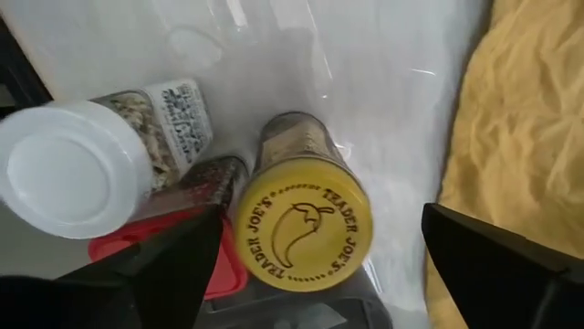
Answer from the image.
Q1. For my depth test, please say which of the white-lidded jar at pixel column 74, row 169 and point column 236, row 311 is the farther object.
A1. point column 236, row 311

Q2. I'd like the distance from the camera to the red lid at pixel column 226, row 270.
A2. 14.0 cm

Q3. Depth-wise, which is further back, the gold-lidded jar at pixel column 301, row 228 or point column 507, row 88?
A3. point column 507, row 88

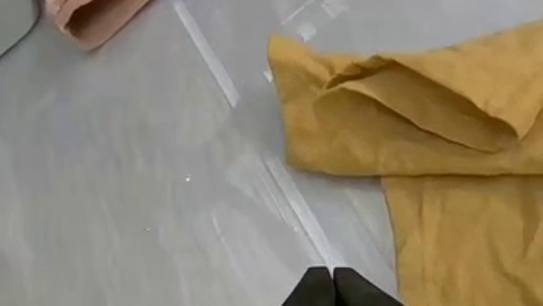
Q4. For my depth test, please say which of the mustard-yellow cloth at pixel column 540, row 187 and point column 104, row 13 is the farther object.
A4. point column 104, row 13

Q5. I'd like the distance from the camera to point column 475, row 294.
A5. 20.4 cm

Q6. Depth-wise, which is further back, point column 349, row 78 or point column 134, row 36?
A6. point column 134, row 36

